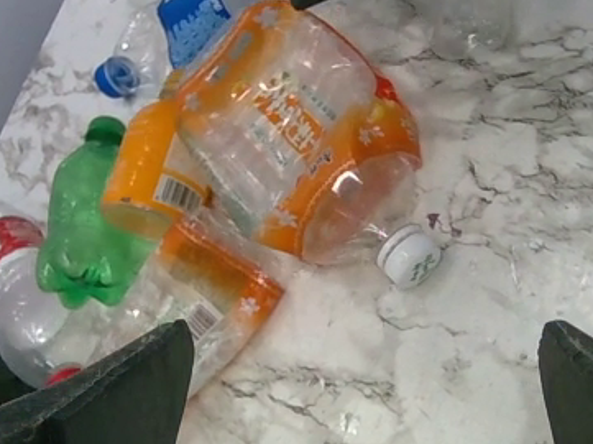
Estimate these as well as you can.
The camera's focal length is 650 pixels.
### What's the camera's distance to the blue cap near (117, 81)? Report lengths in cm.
52.3 centimetres

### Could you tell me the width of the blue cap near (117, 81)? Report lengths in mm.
34 millimetres

